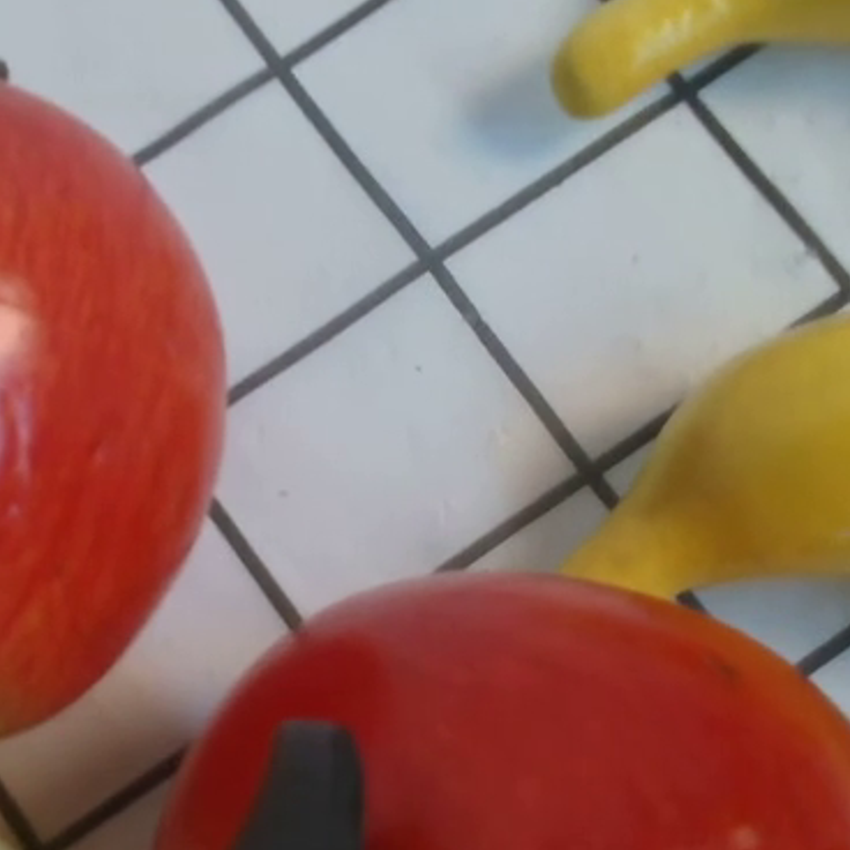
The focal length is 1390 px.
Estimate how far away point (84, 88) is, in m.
0.212
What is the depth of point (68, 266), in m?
0.142
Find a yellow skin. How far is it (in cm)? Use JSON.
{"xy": [844, 449], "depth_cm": 15.8}
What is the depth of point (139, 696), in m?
0.195
